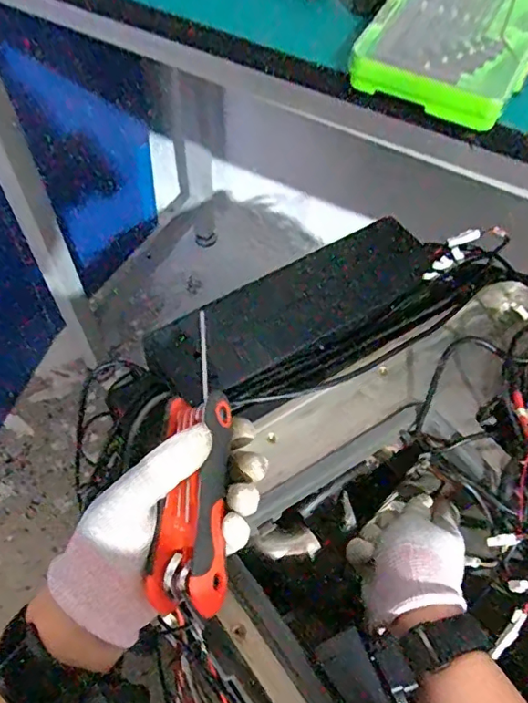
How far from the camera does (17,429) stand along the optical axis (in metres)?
1.032

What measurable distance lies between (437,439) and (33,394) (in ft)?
2.948

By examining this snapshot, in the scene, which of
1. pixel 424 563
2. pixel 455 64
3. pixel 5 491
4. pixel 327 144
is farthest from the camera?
pixel 327 144

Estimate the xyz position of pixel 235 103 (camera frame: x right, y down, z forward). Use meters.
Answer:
(-0.052, -0.450, 1.160)

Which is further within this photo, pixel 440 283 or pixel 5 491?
pixel 5 491

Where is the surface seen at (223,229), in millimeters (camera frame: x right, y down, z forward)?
(-92, -262, 1340)

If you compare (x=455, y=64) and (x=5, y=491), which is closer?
(x=455, y=64)

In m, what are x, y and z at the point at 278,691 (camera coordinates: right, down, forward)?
(0.010, 0.211, 0.287)

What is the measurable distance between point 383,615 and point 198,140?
1.105m

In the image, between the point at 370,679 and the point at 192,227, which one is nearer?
the point at 370,679

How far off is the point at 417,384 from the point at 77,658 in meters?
0.313

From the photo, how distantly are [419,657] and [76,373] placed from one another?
0.961 metres

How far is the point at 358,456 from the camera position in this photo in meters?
0.378

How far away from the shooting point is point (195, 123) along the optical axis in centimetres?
119.8

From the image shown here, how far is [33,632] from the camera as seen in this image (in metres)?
0.261

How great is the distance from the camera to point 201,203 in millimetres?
1309

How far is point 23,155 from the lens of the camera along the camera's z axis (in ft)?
2.715

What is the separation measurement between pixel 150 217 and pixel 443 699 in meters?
1.226

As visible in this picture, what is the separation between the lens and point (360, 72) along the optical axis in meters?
0.361

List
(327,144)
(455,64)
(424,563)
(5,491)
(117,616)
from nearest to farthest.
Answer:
(117,616) < (424,563) < (455,64) < (5,491) < (327,144)

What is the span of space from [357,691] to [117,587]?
155 millimetres

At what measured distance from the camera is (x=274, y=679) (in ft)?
0.952

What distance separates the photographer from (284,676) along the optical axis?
0.950 feet
